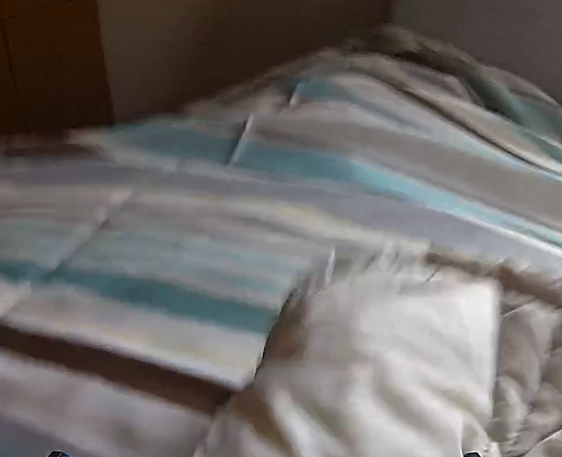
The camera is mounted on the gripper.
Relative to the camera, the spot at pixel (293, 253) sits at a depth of 24.6 cm.
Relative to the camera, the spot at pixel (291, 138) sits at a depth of 42.6 cm.
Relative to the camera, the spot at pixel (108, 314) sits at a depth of 20.8 cm.
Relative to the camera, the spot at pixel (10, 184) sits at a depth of 33.7 cm.
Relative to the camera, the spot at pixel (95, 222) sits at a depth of 27.6 cm.
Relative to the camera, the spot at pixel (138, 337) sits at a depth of 19.5 cm.
